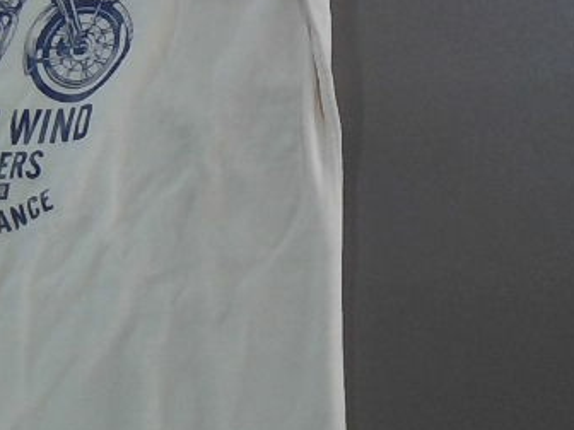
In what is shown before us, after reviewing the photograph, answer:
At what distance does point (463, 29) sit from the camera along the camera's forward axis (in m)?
0.320

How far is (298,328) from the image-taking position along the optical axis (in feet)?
0.985

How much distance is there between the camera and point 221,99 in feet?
1.105

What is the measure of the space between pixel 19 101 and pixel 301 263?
146 mm

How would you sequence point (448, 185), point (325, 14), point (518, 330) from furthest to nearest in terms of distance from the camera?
point (325, 14)
point (448, 185)
point (518, 330)

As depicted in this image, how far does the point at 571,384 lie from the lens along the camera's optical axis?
27.0 cm

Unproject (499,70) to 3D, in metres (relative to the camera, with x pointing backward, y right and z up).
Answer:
(-0.311, 0.086, 0.058)

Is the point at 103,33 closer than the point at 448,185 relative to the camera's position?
No

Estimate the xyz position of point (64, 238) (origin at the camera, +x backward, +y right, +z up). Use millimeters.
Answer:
(-331, -90, -9)

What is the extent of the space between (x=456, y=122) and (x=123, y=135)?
0.460 feet

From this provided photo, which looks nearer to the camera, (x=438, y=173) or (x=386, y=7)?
(x=438, y=173)

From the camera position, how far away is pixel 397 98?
0.318m

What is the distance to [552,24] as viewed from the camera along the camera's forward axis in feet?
1.020

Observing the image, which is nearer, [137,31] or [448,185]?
[448,185]

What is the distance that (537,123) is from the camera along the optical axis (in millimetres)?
301

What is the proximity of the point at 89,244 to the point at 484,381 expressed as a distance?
0.165 metres

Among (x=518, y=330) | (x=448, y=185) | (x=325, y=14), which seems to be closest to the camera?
(x=518, y=330)

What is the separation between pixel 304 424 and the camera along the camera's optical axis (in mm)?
289

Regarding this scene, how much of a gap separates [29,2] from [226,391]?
19.8 cm

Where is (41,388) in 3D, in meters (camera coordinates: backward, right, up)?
(-0.313, -0.093, -0.066)

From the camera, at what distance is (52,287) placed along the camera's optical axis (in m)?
0.326

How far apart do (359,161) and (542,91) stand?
0.255ft

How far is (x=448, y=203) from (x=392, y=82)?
0.189ft
